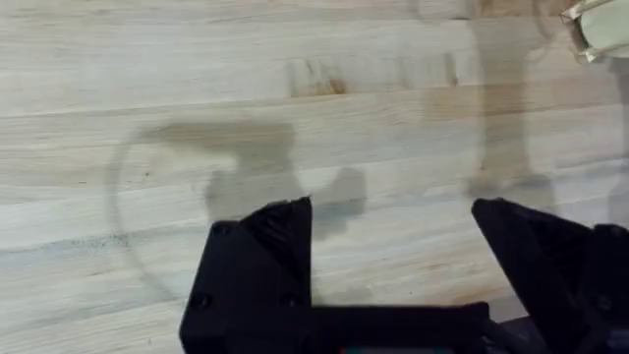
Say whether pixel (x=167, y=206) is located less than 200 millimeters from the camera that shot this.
nope
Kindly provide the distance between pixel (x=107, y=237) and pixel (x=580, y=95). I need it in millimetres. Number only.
689
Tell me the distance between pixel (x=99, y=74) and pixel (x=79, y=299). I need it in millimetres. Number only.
253
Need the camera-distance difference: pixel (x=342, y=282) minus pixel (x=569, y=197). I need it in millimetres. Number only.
-80
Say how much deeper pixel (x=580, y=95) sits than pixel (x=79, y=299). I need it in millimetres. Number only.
146
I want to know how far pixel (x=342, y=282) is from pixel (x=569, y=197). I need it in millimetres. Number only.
386
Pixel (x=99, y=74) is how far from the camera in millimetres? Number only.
394
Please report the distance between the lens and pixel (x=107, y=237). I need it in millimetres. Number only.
407
